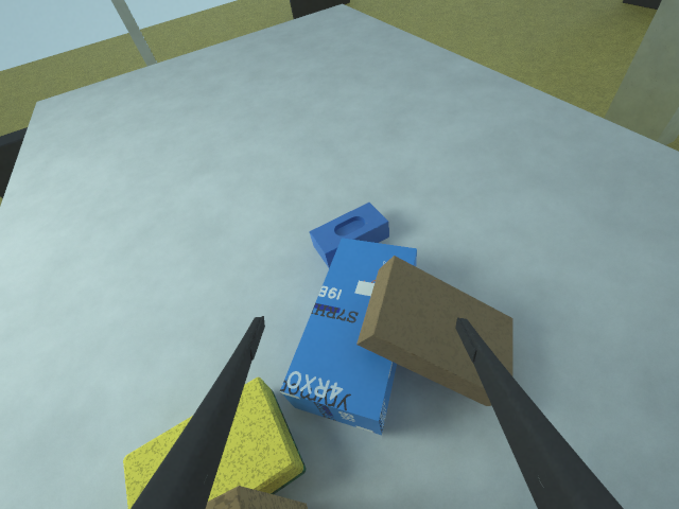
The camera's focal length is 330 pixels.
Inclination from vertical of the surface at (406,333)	59 degrees
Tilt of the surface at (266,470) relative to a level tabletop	0 degrees
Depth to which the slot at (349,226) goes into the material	6 millimeters
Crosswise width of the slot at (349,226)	18 millimeters
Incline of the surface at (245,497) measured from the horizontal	89 degrees
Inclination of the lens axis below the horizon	50 degrees
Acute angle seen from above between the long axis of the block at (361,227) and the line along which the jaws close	29 degrees
